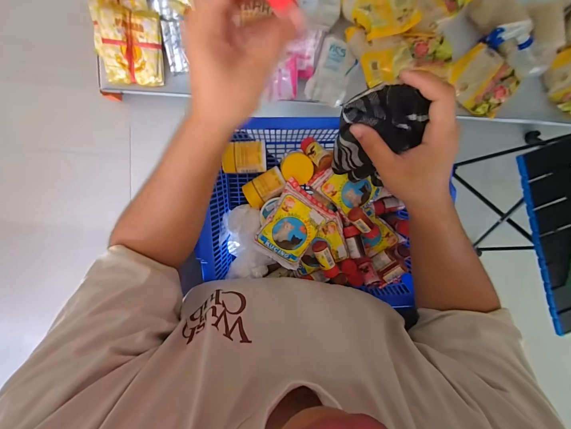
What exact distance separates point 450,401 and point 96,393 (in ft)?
0.85

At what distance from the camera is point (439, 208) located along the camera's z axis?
273 mm

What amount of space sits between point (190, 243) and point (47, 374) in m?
0.17

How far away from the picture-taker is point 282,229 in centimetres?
36.3

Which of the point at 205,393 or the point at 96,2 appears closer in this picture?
the point at 205,393

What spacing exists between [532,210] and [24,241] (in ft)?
5.84

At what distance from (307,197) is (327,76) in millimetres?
506

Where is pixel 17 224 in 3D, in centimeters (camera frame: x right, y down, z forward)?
(-115.6, 4.2, 114.8)

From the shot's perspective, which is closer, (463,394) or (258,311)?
(463,394)

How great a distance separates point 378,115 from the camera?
0.821ft

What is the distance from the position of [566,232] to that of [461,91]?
0.45 meters

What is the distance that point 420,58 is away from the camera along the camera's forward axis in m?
0.75

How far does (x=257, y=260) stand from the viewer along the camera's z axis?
15.84 inches

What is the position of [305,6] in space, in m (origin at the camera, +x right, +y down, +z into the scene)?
(0.050, -0.510, 0.654)

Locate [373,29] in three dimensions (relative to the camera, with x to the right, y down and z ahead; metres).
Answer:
(0.203, -0.430, 0.620)

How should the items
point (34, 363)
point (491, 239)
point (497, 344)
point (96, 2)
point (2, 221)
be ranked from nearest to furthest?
point (34, 363) < point (497, 344) < point (96, 2) < point (491, 239) < point (2, 221)

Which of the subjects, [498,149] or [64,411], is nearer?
[64,411]

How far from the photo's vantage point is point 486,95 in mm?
758

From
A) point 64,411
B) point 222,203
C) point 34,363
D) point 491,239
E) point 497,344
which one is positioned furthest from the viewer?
point 491,239

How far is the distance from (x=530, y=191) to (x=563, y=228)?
137 millimetres

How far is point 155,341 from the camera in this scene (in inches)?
9.29

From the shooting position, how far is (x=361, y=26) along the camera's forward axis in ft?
2.12

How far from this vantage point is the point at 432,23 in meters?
0.69
